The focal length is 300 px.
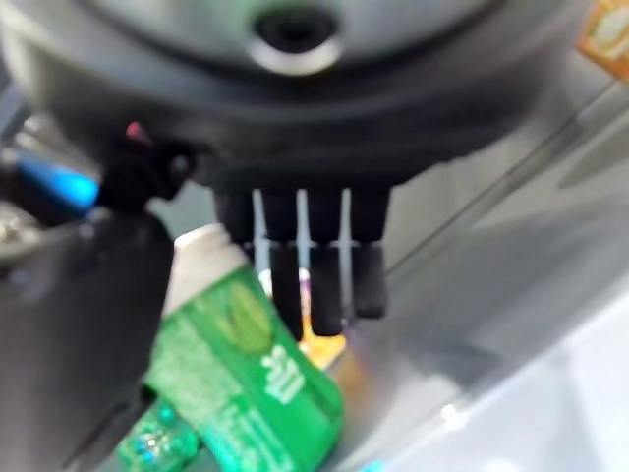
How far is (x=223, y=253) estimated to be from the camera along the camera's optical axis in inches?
3.00

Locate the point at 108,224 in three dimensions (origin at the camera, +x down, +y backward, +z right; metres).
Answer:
(-0.004, -0.054, -0.037)

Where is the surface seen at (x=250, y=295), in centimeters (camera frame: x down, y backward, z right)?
(1.3, -7.5, -1.6)

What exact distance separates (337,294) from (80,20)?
91 millimetres

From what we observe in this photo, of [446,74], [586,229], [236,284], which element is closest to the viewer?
[446,74]

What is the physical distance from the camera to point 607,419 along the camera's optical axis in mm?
54

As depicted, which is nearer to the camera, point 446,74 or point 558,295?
point 446,74

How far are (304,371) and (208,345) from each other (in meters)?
0.026

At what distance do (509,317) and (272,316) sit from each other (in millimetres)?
75

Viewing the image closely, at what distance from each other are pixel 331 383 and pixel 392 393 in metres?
0.035

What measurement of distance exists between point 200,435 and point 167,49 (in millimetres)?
81

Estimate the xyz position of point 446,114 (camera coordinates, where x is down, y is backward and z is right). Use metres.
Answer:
(-0.026, -0.059, 0.026)

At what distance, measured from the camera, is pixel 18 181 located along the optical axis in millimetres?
65

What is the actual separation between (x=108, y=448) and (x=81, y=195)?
5.6 centimetres

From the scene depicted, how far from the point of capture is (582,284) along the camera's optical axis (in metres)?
0.080

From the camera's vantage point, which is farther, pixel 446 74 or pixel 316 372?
pixel 316 372

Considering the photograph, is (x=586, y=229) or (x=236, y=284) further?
(x=586, y=229)

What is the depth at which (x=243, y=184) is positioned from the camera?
0.082 metres

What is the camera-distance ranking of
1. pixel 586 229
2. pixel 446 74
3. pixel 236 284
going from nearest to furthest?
pixel 446 74 < pixel 236 284 < pixel 586 229

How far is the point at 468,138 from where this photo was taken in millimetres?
65

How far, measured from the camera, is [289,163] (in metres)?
0.068

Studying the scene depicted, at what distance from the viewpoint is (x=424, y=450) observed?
73 mm

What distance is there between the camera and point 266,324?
7.5 centimetres
